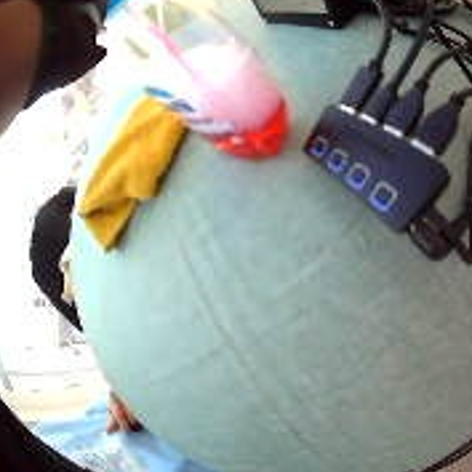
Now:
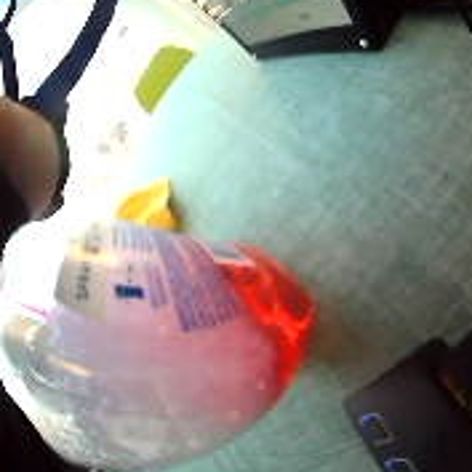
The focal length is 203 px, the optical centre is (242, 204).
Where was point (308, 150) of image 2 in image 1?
[291, 66]
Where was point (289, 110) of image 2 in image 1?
[282, 49]
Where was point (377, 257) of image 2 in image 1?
[320, 100]
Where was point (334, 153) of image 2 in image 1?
[304, 68]
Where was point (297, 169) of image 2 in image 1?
[284, 73]
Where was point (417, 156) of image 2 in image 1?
[341, 69]
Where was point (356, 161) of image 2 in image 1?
[314, 70]
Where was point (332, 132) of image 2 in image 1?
[304, 60]
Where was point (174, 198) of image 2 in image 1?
hidden
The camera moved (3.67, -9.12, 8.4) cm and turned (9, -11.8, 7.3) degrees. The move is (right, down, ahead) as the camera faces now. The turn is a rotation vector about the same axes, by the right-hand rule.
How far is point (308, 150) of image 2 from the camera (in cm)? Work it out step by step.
Same point in image 1: (291, 66)
Lens distortion: too large to triangulate
Depth by eye ≈ 10.0 cm
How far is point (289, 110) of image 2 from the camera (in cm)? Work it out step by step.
Same point in image 1: (282, 49)
Lens distortion: too large to triangulate
Depth by eye ≈ 11.9 cm
